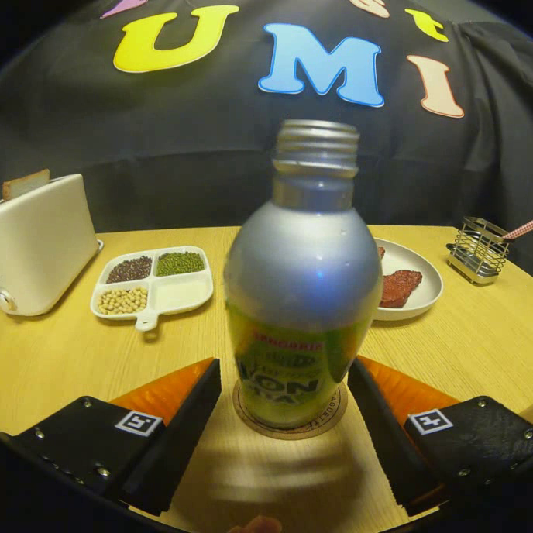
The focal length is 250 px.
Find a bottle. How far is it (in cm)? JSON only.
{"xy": [304, 264], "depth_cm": 7.4}
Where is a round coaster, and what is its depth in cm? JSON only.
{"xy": [325, 421], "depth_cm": 15.2}
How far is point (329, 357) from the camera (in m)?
0.090
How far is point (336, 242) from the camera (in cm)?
7.7
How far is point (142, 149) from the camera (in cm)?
43.6
